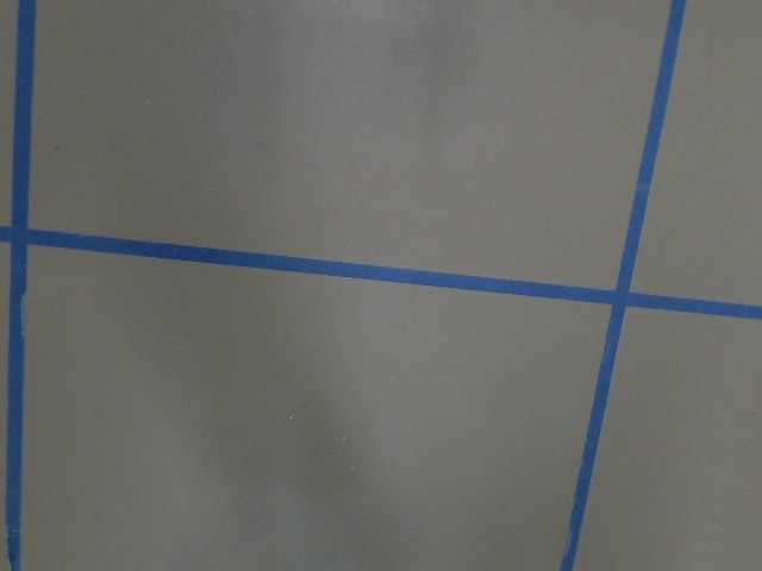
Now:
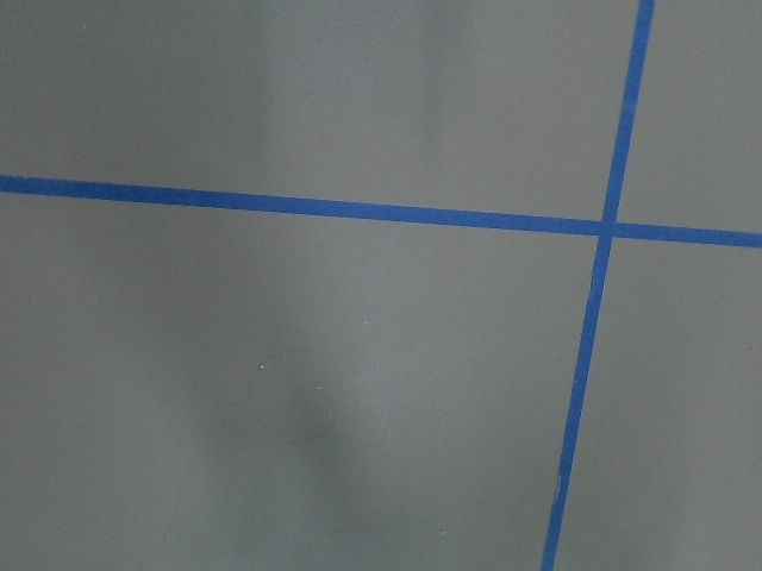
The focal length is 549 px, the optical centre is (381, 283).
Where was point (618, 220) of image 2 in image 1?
[631, 290]
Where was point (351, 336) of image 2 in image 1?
[376, 390]
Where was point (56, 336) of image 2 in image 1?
[99, 382]
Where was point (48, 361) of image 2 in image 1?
[89, 405]
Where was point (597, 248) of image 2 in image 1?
[611, 315]
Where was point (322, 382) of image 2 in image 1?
[345, 433]
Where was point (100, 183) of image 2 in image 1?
[150, 243]
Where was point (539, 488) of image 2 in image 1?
[550, 543]
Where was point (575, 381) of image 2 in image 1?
[587, 440]
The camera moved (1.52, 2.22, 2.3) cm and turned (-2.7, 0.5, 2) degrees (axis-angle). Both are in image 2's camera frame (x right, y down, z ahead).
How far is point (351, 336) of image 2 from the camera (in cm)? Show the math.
Match in image 1: (376, 390)
Lens distortion: small
Corrected for the turn = (376, 390) rotated by (2.7, -0.5, -2) degrees = (375, 364)
Parallax in y = 364 - 336 = 28 px
Pixels from centre = 364 - 283 = 81 px
Depth = (focal length * move down - pixels from centre * move ahead) / parallax = (549 * 2.22 - 81 * 2.3) / 28 = (1218.78 - 186.3) / 28 = 1032.48 / 28 = 36.9 cm
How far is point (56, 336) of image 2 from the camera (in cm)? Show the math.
Match in image 1: (99, 382)
Lens distortion: small
Corrected for the turn = (99, 382) rotated by (2.7, -0.5, -2) degrees = (98, 366)
Parallax in x = 98 - 56 = 42 px
Pixels from centre = 98 - 381 = -283 px
Depth = (focal length * move right - pixels from centre * move ahead) / parallax = (549 * 1.52 - (-283) * 2.3) / 42 = (834.48 - (-650.9)) / 42 = 1485.38 / 42 = 35.4 cm
